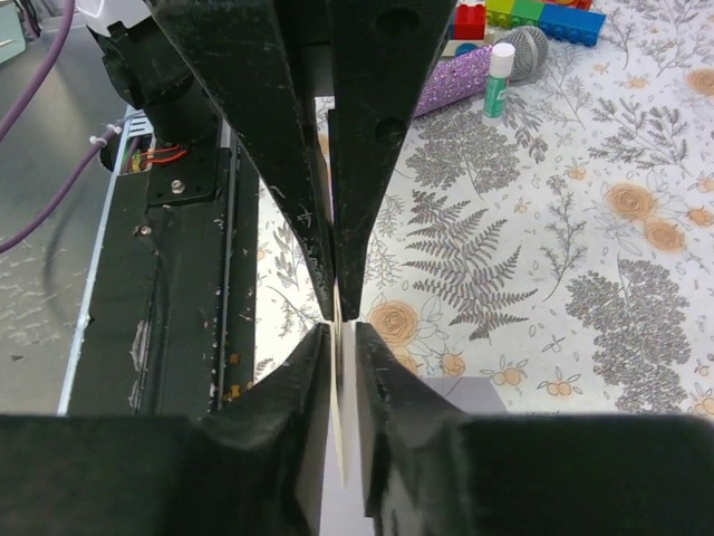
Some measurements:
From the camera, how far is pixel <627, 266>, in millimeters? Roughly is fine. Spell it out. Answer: Three hundred ninety-six millimetres
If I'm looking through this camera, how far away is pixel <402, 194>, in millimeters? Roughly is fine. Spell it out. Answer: Four hundred fifty-six millimetres
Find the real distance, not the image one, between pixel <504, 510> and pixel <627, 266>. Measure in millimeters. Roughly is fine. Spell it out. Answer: Four hundred twenty-three millimetres
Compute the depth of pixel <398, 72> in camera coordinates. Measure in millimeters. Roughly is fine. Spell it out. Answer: One hundred millimetres
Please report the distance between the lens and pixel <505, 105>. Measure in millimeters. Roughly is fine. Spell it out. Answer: Five hundred two millimetres
